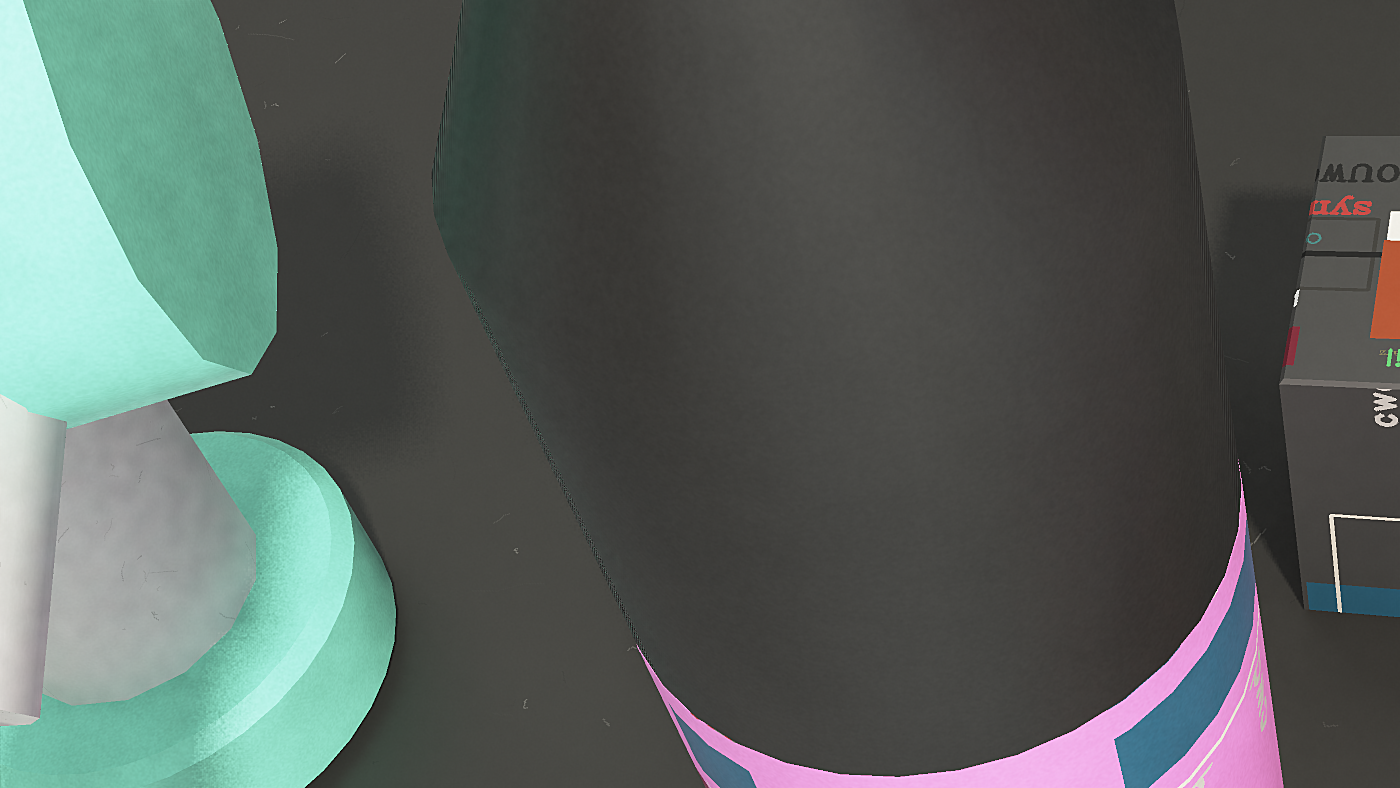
> What's the range from the camera to pixel [464, 663]?
51.3 centimetres
> What's the range from the camera to pixel [361, 712]?
50.4 centimetres
> What's the range from the camera to pixel [255, 401]?
59.6 centimetres
> What's the range from the camera to pixel [361, 693]?
50.2 centimetres
> What's the range from the camera to pixel [329, 595]?
49.3 centimetres
> What's the range from the camera to pixel [1235, 352]?
51.5 centimetres
